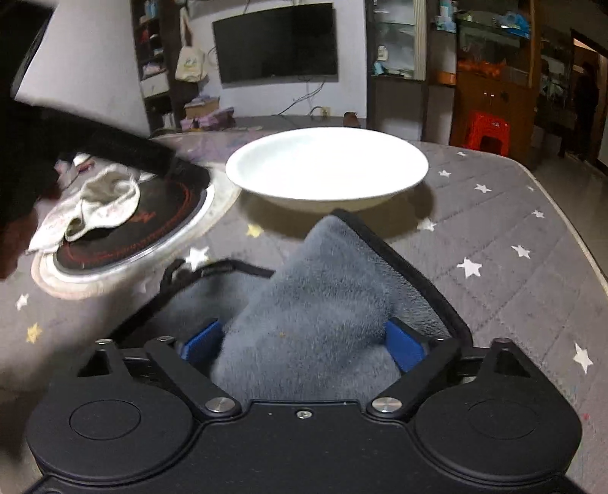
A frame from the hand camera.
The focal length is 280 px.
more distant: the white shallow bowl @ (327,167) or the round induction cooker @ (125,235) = white shallow bowl
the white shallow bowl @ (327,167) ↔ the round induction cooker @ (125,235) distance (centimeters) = 27.4
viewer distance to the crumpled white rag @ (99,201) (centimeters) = 35.8
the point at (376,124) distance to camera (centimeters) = 200.3
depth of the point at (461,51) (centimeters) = 154.5
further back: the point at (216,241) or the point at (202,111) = point at (202,111)
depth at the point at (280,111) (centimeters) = 230.0
